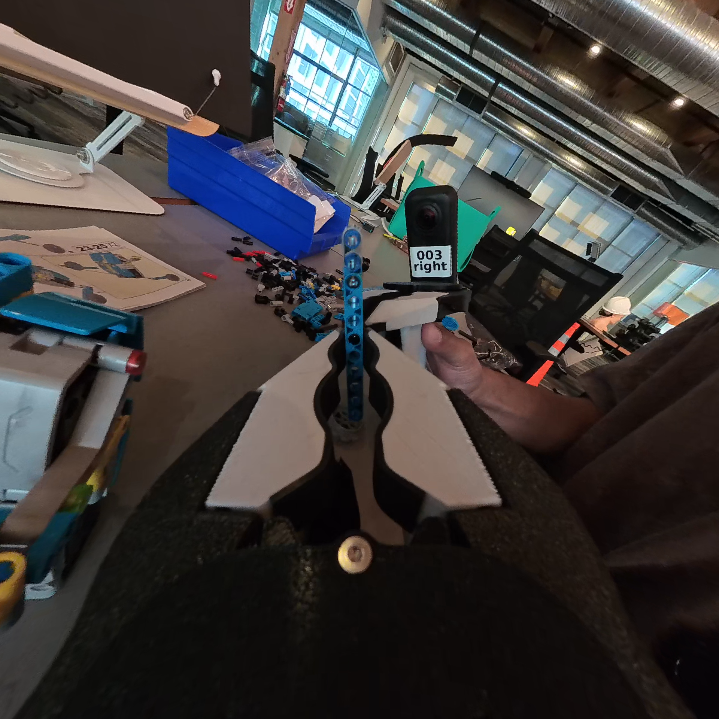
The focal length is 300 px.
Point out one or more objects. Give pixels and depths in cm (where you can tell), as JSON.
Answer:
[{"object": "small grey gear", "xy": [344, 422]}, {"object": "blue bin", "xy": [241, 198], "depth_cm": 50.9}]

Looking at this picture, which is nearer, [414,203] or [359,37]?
[414,203]

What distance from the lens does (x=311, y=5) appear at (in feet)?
14.783

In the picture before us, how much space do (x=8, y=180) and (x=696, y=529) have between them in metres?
0.661

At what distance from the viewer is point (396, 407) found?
8.9 cm

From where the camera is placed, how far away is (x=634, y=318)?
465.1cm

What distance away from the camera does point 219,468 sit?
70 millimetres

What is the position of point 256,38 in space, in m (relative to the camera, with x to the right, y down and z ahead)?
(-1.507, -4.712, 4.421)

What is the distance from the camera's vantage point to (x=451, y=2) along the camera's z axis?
378.4 cm

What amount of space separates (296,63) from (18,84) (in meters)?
4.400

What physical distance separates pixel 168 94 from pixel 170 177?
205 mm

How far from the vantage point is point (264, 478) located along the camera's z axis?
0.068 meters

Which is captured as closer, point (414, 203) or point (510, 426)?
point (414, 203)

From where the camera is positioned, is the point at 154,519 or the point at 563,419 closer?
the point at 154,519

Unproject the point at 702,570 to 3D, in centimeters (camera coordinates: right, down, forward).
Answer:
(19.1, 11.7, 16.8)

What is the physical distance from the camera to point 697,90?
2520 mm

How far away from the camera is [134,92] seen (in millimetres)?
309

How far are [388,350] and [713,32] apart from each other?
413.4cm
